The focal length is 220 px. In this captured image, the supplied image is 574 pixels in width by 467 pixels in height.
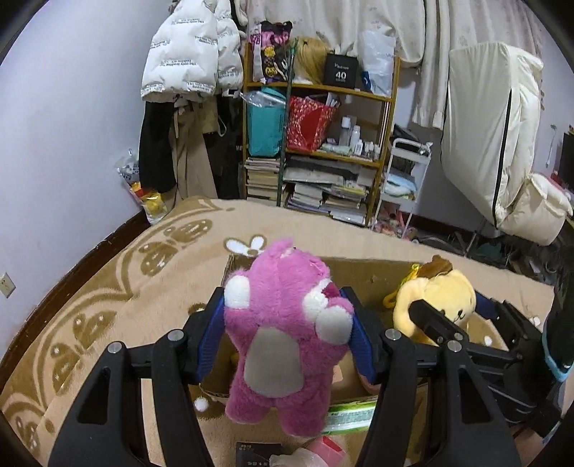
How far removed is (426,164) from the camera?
81.8cm

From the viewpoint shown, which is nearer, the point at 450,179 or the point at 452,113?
the point at 452,113

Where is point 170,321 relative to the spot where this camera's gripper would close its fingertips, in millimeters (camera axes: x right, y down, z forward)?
(-158, 86, 134)

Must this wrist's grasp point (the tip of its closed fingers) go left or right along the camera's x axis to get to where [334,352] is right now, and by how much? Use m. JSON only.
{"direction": "right", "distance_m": 0.022}

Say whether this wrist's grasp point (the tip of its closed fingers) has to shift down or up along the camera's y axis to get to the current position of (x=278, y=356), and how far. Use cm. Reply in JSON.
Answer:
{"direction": "down", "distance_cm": 2.2}

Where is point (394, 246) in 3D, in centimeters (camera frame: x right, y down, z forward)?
(24.5, 2.8, 45.1)

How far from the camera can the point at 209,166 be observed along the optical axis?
1.030 meters

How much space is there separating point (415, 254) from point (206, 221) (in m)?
0.481

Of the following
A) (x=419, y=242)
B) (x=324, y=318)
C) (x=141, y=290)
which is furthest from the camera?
(x=419, y=242)

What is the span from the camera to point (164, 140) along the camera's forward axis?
2.755 feet

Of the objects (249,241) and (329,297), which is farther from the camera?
(249,241)

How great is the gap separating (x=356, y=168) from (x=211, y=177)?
0.738 metres

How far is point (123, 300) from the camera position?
29.0cm

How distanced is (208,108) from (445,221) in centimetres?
160.2

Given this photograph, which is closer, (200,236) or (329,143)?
(200,236)

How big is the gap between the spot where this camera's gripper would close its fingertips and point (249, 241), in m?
0.303

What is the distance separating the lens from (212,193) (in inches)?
43.40

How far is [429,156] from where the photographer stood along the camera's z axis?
79.0cm

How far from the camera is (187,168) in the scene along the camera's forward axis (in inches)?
40.01

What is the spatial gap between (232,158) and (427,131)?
1.119 m

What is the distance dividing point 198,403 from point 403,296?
24.4 cm

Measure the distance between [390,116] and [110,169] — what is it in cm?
135.3

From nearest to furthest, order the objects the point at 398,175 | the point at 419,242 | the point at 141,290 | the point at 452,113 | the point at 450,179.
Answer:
the point at 141,290, the point at 452,113, the point at 450,179, the point at 398,175, the point at 419,242

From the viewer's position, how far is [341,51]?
2.494 ft

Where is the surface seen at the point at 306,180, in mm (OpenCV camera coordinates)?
(115, -272, 1085)

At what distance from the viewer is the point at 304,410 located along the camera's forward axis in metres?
0.086

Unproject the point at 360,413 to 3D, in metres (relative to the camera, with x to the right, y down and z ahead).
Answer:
(0.073, 0.171, 0.150)
